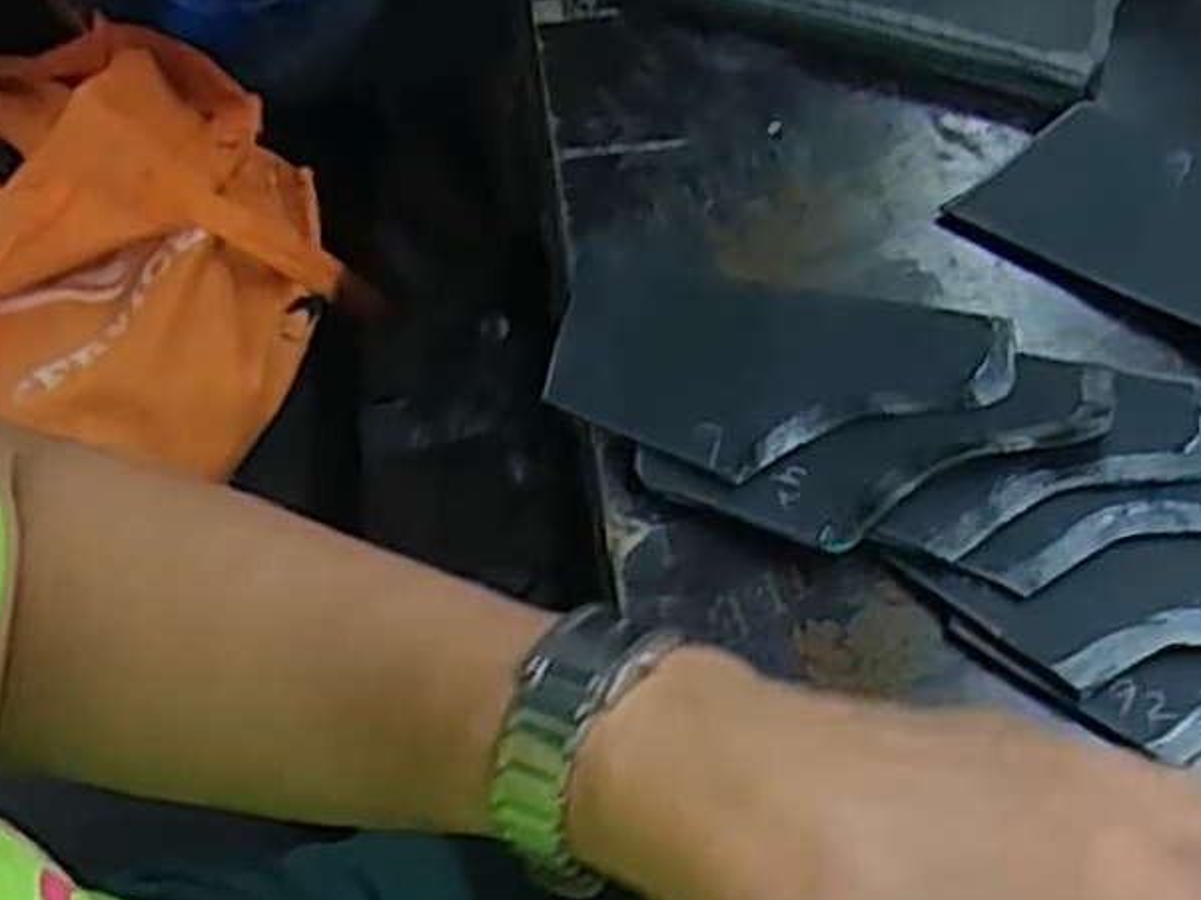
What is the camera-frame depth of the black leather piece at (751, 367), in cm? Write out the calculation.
Opposite edges: (566, 306), (1006, 393)
Physical size across the line of sight ≈ 14.4 cm
Size in the image = √((1006 - 566)² + (393 - 306)²) = 449 px
Focal length ≈ 1340 px
Depth = focal length · physical size / size in the image = 1340 · 14.4 / 449 = 43.0 cm
